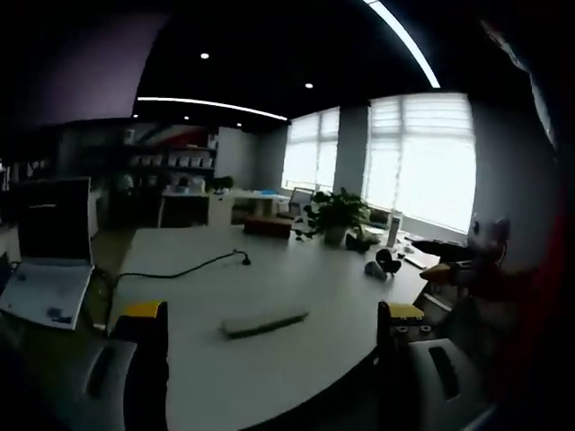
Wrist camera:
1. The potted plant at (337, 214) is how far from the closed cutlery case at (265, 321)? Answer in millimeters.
Somewhere around 860 mm.
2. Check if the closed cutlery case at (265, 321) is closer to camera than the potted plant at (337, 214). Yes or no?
Yes.
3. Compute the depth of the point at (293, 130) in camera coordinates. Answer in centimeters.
Roughly 460.7 cm.
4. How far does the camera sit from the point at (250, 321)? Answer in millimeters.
The point at (250, 321) sits about 444 mm away.
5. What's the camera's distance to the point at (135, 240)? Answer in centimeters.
I'd estimate 82.0 cm.
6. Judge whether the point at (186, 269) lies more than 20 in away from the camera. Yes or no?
Yes.
